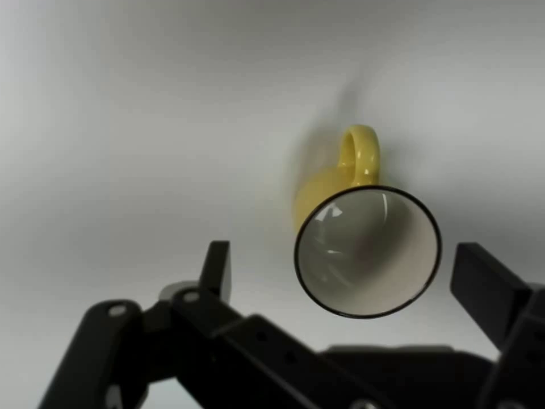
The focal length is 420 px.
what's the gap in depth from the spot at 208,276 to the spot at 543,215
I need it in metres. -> 0.222
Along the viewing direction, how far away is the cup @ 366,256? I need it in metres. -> 0.349
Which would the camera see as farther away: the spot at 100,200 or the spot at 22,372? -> spot at 22,372
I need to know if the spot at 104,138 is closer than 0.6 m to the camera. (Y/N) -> Y.
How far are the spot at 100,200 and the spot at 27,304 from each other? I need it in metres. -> 0.131
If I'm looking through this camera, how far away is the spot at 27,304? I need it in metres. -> 0.382
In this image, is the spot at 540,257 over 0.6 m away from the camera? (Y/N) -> N.
